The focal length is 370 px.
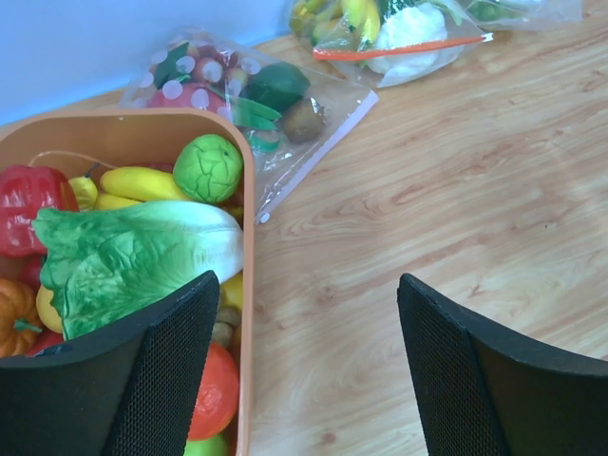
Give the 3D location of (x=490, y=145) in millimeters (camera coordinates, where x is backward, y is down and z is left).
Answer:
(-556, -128, -272)

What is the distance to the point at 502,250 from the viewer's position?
0.505 meters

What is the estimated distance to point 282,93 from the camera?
20.05 inches

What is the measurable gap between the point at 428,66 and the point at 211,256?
1.368 feet

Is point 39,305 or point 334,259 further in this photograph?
point 334,259

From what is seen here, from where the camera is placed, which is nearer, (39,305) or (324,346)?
(39,305)

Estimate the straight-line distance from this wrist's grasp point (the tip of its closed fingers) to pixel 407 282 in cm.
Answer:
3.9

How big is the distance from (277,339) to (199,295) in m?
0.367

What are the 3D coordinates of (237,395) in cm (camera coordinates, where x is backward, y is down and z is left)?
(-29.6, 13.2, 5.9)

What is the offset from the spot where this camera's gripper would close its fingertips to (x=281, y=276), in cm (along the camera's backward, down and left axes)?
(-34.6, 4.1, 3.7)

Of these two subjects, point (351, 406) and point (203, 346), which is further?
point (351, 406)

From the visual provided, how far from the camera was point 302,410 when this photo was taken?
0.445m

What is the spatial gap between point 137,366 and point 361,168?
49.4 centimetres

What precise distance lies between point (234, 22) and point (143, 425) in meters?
0.633

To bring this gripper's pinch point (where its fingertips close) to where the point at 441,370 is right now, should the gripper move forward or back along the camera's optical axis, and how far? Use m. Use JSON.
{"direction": "back", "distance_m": 0.050}

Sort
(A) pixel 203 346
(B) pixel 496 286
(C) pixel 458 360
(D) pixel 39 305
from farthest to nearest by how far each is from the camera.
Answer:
1. (B) pixel 496 286
2. (D) pixel 39 305
3. (A) pixel 203 346
4. (C) pixel 458 360

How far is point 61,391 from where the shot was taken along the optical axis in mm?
55

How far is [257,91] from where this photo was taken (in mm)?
494

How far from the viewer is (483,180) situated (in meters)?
0.538

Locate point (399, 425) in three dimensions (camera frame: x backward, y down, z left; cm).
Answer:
(-43.9, 23.2, -10.6)

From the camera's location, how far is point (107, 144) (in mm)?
422

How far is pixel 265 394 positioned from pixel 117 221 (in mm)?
274

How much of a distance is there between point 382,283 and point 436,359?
0.396m

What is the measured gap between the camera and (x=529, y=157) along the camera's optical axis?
1.804 ft

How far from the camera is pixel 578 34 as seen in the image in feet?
2.039

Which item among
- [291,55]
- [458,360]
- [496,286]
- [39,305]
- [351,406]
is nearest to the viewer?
[458,360]

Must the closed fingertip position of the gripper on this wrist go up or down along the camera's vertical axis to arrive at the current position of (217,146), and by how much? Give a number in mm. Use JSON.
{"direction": "up", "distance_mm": 103}
